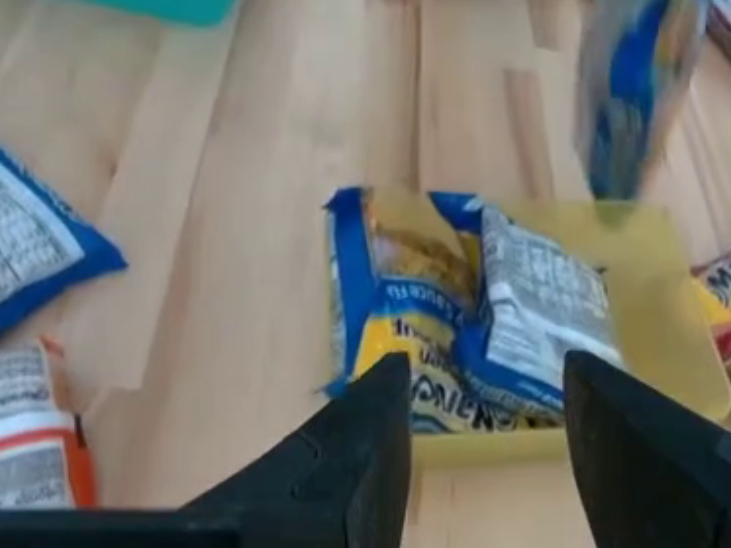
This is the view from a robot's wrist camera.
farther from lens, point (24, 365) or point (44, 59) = point (44, 59)
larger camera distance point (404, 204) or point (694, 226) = point (694, 226)
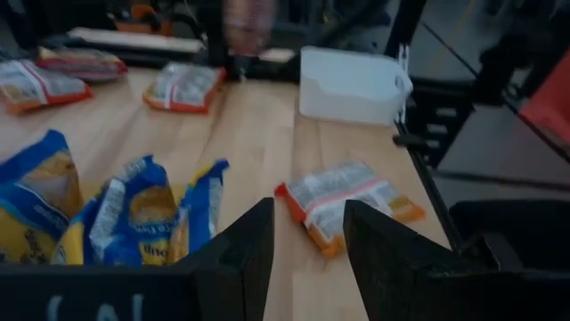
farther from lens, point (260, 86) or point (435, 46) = point (435, 46)
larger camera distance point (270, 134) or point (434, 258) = point (270, 134)
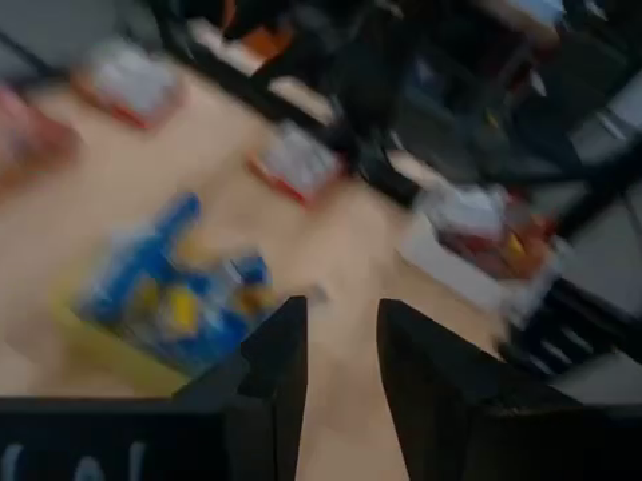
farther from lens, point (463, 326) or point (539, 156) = point (539, 156)
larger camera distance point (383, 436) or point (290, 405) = point (383, 436)
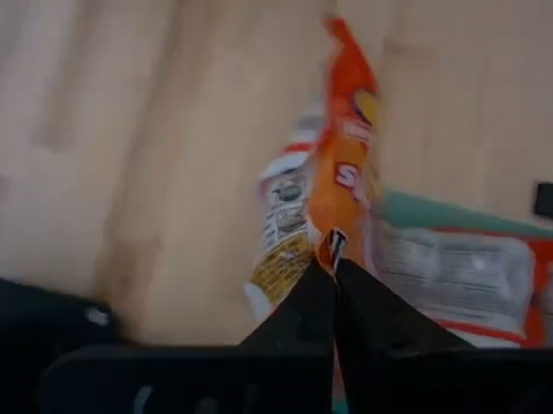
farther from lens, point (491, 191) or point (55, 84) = point (55, 84)
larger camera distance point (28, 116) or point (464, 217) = point (28, 116)
